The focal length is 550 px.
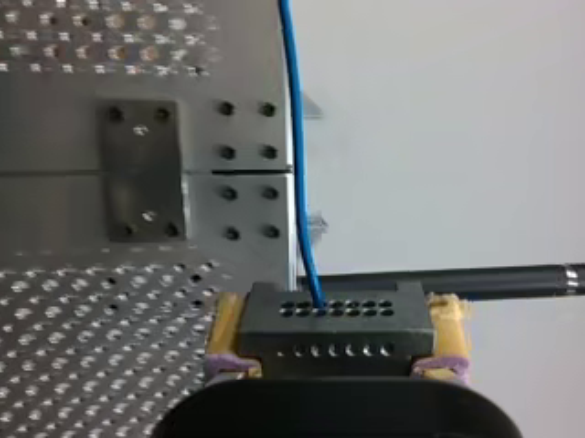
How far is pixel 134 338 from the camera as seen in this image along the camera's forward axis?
0.419 meters

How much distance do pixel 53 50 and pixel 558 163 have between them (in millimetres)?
400

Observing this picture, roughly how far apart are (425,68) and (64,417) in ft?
1.264

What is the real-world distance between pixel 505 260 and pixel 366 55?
8.58 inches

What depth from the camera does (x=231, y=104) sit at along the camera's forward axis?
0.395 metres

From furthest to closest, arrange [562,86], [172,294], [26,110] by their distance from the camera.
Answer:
[562,86] → [172,294] → [26,110]

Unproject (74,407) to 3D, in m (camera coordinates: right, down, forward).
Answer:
(-0.164, 0.142, 0.424)

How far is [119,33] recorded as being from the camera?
14.95 inches

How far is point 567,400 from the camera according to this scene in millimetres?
514

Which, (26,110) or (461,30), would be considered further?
(461,30)

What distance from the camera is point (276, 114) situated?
0.399m

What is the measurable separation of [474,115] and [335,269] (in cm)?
17.3

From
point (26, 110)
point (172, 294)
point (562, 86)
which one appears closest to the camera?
point (26, 110)

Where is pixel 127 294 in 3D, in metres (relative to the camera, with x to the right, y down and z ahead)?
(-0.121, 0.056, 0.415)

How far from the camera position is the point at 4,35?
372 mm

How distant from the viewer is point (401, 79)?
436 mm

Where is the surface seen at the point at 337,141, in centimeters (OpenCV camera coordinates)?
(3.6, -6.3, 44.5)

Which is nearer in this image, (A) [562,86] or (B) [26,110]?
(B) [26,110]

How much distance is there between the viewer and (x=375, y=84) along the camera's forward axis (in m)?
0.436

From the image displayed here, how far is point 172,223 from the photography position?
401mm

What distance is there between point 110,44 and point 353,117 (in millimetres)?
183

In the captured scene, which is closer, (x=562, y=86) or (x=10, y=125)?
(x=10, y=125)

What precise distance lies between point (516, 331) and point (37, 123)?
0.428 meters
